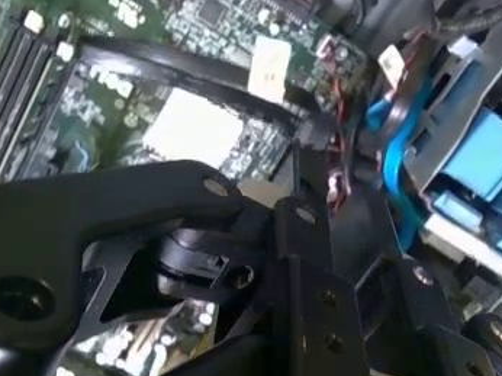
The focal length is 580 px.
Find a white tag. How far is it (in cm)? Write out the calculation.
Position in the image: (272, 52)
Edge pixels: (251, 66), (286, 72)
Size in pixels = sqrt((286 - 251)^2 + (72 - 66)^2) = 36 px
Physical size ≈ 1.3 cm
Depth = focal length * physical size / size in pixels = 580 * 1.3 / 36 = 20.9 cm
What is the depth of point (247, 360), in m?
0.082
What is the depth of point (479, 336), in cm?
11.0
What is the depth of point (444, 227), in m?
0.218
